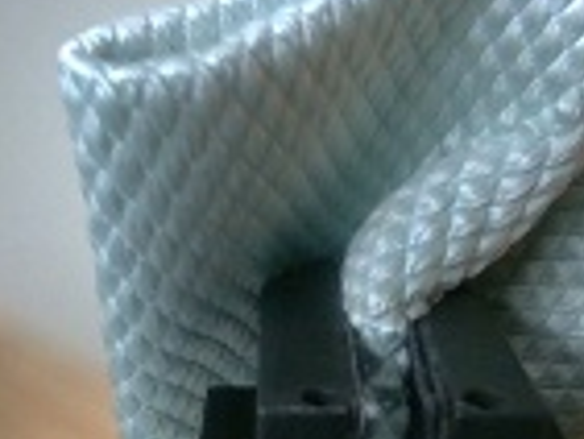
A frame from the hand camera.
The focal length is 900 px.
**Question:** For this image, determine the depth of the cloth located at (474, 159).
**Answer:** 0.096 m

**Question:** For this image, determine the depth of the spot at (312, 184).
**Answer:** 0.097 m

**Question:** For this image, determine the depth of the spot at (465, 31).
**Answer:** 0.097 m

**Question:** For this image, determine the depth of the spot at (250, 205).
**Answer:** 0.094 m

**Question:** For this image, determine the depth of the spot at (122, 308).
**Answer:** 0.094 m

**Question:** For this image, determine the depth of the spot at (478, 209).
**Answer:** 0.094 m

